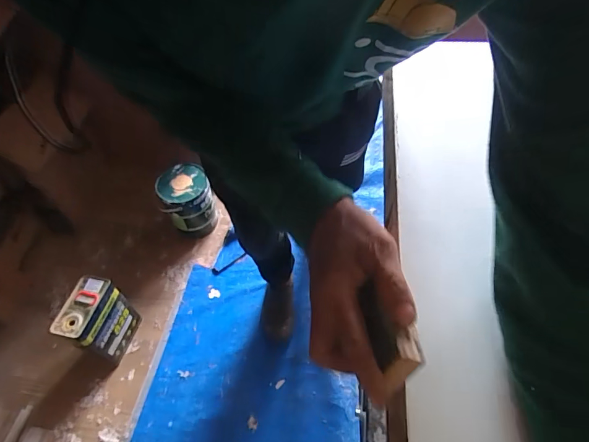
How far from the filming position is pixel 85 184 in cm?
136.9

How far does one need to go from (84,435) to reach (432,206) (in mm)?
1190

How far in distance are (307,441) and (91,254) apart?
0.960m

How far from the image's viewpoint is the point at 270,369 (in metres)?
1.164

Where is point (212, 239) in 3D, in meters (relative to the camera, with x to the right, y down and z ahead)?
(-0.302, 0.069, 1.443)

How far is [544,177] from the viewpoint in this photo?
0.243 metres

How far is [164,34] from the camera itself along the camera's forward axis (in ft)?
0.896

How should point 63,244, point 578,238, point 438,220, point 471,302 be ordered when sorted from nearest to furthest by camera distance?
point 578,238
point 471,302
point 438,220
point 63,244

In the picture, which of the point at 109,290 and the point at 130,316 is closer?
the point at 109,290

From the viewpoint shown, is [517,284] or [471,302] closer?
[517,284]

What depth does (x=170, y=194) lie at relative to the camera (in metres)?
1.283

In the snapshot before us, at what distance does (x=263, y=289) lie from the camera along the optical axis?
129.1 centimetres

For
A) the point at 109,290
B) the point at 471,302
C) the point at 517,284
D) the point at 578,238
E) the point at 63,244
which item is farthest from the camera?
the point at 63,244

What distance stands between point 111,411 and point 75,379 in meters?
0.165

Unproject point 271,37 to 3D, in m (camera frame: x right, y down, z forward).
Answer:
(-0.017, -0.135, 0.289)

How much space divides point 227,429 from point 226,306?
0.360 m

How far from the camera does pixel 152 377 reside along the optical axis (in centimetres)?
117.4

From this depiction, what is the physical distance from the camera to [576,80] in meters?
0.218

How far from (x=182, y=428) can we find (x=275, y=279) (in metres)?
0.480

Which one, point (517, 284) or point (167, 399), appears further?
point (167, 399)

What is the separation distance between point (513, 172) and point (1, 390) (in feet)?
4.820

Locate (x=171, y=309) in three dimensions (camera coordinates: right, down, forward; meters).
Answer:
(-0.409, 0.292, 1.301)

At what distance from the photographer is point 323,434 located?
105.2cm
